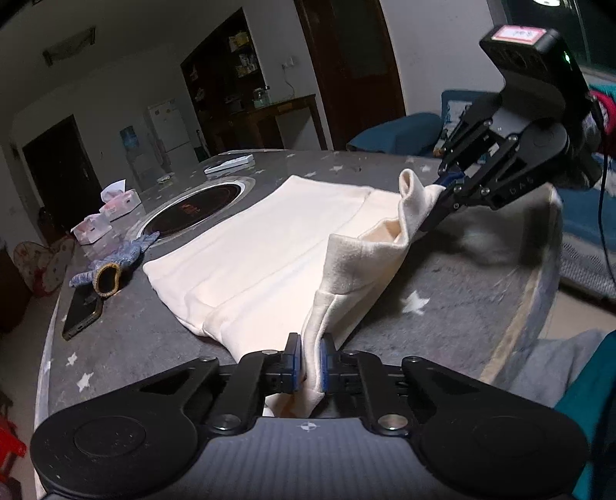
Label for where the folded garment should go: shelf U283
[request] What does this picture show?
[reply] Two black grippers are handling a pale piece of clothing spread out on a grey, star-patterned surface in a room.
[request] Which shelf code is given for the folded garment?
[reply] The folded garment should go to shelf U283.
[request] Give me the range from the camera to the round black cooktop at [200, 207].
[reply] 54.9 centimeters.
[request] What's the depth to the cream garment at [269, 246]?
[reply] 31.6 centimeters.
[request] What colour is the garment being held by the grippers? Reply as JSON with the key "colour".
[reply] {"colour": "cream"}
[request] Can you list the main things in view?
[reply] There is a cream garment on a grey table, two black grippers, a dark phone, tissue packs, a blue chair and a wooden door.
